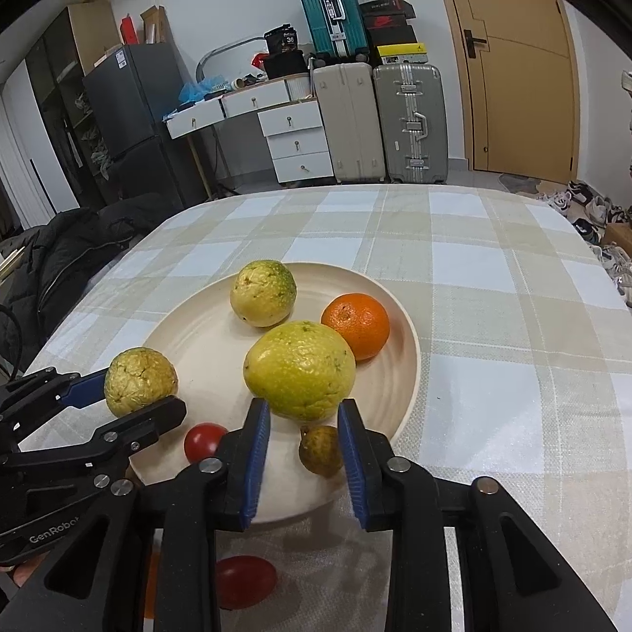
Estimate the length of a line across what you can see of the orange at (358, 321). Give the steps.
Physical span ≈ 4.0 cm
Edge pixels: (336, 298), (382, 346)
Span in the image = √((382 − 336)² + (346 − 298)²) = 66 px
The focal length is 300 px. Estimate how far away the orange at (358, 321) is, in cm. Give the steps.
Distance = focal length × physical span ÷ span in the image = 300 × 4.0 ÷ 66 = 18.2 cm
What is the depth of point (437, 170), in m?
1.190
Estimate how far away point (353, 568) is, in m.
0.108
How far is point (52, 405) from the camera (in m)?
0.137
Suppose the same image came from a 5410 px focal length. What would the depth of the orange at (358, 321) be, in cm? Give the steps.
Distance = focal length × physical span ÷ span in the image = 5410 × 4.0 ÷ 66 = 327.9 cm
